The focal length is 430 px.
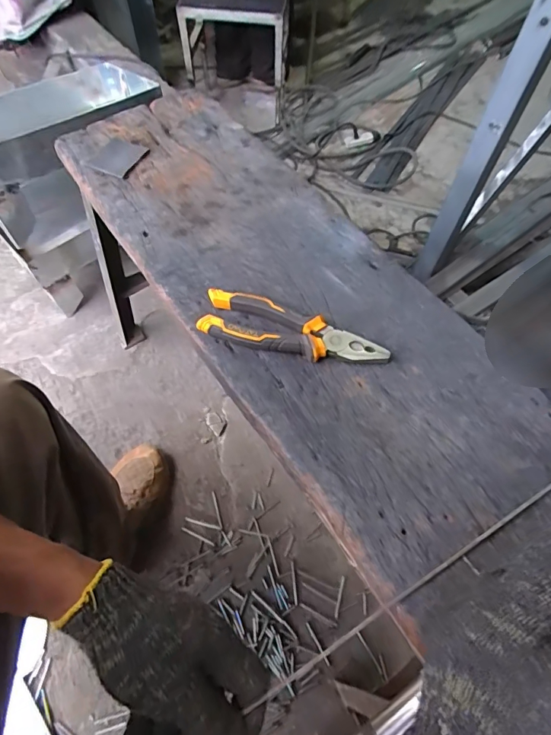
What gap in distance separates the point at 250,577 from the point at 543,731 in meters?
0.575

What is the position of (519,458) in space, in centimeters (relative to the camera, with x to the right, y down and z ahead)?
(22.2, 8.3, 38.8)

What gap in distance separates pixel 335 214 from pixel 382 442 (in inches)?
11.85

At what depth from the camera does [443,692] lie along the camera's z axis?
0.690 feet

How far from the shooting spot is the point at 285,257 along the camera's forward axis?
489mm

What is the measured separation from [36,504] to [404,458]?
1.066 ft

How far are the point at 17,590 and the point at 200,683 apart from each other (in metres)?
0.133

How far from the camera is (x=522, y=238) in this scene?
47.44 inches

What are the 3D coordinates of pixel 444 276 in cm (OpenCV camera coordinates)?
(43.9, -23.7, 111.0)

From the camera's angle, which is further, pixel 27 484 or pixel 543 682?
pixel 27 484

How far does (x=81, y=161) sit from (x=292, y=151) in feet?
4.068

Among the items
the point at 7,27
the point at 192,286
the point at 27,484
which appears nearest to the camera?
the point at 27,484

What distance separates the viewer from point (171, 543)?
0.736 metres

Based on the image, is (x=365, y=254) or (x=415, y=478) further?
(x=365, y=254)

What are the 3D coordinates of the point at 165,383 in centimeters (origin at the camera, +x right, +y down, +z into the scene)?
(-22.6, 3.4, 87.6)

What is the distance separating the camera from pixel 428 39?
2022mm

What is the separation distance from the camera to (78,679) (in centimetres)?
64.5

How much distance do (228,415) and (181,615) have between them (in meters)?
0.557

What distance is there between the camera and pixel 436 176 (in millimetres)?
1627

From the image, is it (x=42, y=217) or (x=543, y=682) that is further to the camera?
(x=42, y=217)

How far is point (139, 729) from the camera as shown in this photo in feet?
0.951

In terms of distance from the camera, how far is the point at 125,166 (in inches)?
22.67

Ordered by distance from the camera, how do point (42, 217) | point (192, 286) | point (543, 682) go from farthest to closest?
point (42, 217), point (192, 286), point (543, 682)
